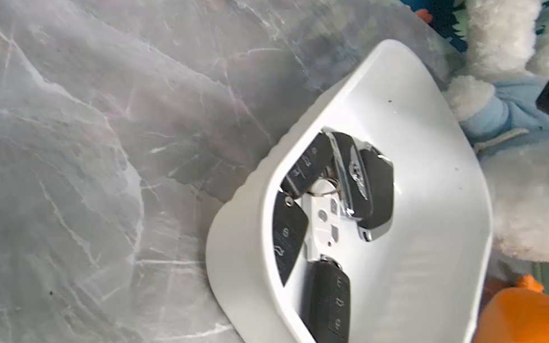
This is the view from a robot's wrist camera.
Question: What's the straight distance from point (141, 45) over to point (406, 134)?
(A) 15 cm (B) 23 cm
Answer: B

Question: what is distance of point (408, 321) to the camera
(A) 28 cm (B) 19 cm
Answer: A

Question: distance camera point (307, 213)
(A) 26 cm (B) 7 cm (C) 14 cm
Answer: A

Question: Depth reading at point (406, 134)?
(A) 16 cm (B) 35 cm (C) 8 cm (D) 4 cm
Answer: B

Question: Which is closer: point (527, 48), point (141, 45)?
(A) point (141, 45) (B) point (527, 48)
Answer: A

